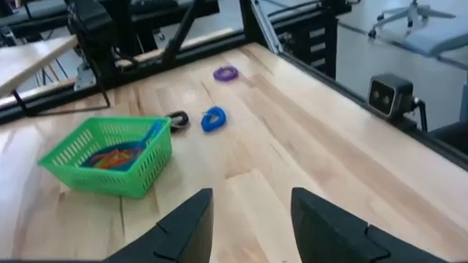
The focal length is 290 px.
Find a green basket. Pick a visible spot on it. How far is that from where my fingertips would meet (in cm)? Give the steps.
Where the fingertips would meet: pixel (254, 198), depth ≈ 11.0 cm
Green basket: pixel (107, 131), depth ≈ 45.2 cm
Forward = object depth - fingertip depth = 45.2 - 11.0 = 34.2 cm
Right of the fingertips ≈ -19.5 cm
Down from the fingertips ≈ -4.4 cm
Distance = √(forward² + right² + down²) = √(34.2² + (-19.5)² + (-4.4)²) = 39.6 cm
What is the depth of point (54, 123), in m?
0.592
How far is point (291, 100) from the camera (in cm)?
48.3
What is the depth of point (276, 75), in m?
0.567
